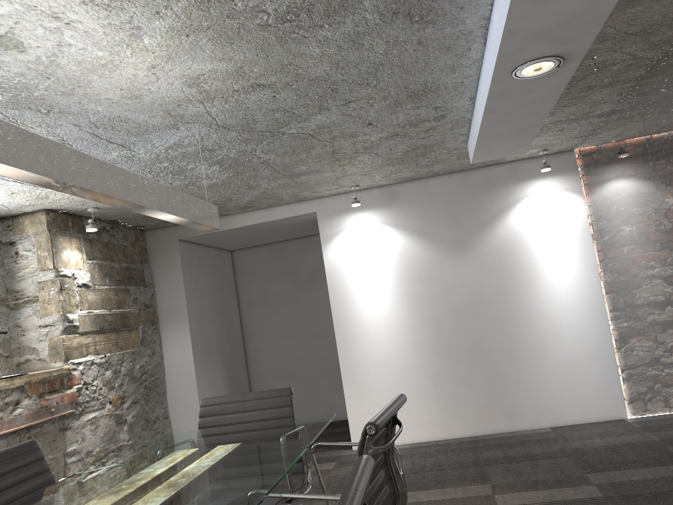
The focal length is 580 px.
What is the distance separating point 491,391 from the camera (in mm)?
4693

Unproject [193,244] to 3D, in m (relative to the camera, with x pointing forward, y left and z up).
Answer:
(5.58, 1.37, 0.08)

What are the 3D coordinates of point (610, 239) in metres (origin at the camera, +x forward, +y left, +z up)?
(4.16, -1.96, 0.10)

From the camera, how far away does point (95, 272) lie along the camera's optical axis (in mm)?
4395

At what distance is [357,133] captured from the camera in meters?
3.37

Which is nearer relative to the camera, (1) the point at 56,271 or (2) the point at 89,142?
(2) the point at 89,142

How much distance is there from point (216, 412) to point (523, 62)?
2.08 m

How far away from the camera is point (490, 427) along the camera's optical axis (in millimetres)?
4676

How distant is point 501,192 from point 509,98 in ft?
7.07

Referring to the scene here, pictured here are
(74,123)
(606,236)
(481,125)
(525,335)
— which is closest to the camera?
(74,123)

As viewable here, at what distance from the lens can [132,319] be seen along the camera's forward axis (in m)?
4.77

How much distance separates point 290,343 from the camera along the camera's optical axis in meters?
6.40

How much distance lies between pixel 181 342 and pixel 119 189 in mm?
3487

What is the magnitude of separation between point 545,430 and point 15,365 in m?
3.88

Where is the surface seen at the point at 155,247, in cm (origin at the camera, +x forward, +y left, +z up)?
(529, 164, 4)

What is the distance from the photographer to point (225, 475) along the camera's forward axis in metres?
1.81

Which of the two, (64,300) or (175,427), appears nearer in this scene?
(64,300)

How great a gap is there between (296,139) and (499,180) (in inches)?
85.6

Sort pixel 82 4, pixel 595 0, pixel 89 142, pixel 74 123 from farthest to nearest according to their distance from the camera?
1. pixel 89 142
2. pixel 74 123
3. pixel 595 0
4. pixel 82 4

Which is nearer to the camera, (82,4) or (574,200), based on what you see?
(82,4)

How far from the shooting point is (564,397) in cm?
460

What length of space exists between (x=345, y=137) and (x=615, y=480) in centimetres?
245

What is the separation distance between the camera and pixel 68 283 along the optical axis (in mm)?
4045
